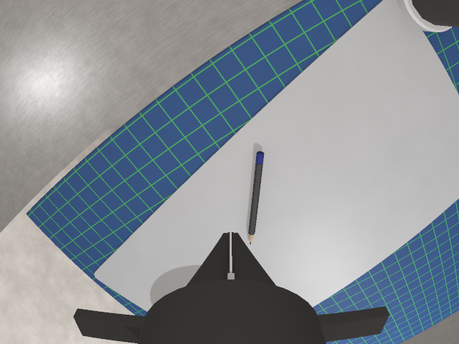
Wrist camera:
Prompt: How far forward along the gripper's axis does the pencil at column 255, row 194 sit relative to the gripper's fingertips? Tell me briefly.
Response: Roughly 0.187 m ahead of the tips.

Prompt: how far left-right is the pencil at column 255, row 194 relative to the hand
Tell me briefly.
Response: Estimate: 0.031 m to the right.

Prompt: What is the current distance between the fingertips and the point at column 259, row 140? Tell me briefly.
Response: approx 0.194 m

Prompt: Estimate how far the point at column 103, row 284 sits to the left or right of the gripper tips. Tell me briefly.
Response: 0.218 m to the left, roughly.

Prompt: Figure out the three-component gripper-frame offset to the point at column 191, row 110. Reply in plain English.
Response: Looks like 0.044 m to the left, 0.036 m up and 0.193 m forward.

